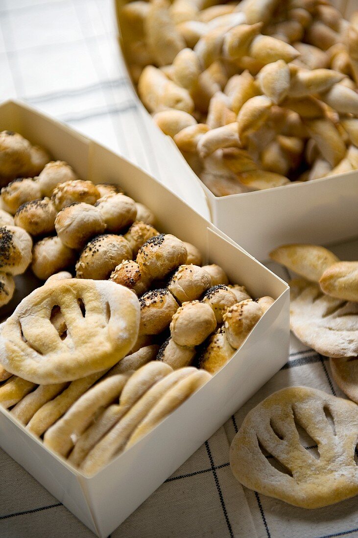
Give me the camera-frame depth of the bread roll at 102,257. In camera coordinates, the bread roll at 102,257 has a depth of 31.9 inches.
